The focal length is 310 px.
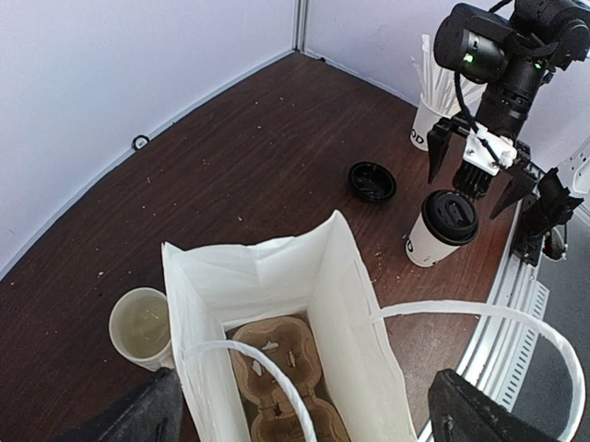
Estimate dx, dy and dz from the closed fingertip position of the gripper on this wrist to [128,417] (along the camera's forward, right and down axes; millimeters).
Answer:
(-32, -46, -5)

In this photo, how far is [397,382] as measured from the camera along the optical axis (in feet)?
0.482

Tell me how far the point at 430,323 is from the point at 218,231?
36.2cm

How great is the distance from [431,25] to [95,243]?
837mm

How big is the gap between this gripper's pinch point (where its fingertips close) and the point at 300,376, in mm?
314

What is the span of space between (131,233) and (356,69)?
716mm

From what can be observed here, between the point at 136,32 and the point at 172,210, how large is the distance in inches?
13.47

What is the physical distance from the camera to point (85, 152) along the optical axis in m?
0.488

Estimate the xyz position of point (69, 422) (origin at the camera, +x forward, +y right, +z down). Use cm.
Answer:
(30.4, -34.1, 28.1)

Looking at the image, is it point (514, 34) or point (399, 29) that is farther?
point (399, 29)

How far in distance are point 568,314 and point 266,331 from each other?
569mm

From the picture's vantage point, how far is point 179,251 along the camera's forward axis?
0.573 ft

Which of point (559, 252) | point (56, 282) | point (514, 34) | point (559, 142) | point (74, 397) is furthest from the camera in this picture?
point (559, 142)

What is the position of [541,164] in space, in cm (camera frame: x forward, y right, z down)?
(62.6, 61.4, -16.9)

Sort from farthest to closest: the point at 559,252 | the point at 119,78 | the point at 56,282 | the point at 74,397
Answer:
the point at 559,252
the point at 119,78
the point at 56,282
the point at 74,397

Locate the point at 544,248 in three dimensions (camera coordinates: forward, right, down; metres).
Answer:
(0.513, 0.503, 0.038)

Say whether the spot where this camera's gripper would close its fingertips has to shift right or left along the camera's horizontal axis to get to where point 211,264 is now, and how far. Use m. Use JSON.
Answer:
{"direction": "left", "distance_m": 0.061}

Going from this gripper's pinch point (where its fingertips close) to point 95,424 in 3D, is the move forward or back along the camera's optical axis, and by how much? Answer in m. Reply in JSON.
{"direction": "back", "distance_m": 0.039}

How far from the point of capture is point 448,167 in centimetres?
60.1

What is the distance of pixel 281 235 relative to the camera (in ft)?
1.605

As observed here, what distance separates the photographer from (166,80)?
560 millimetres

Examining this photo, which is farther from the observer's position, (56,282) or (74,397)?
(56,282)

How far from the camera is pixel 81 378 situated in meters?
0.341

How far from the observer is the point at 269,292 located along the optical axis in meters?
0.282

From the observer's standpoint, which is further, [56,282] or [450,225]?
[56,282]

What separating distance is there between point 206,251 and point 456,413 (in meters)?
0.155

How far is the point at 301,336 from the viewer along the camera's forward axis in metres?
0.375
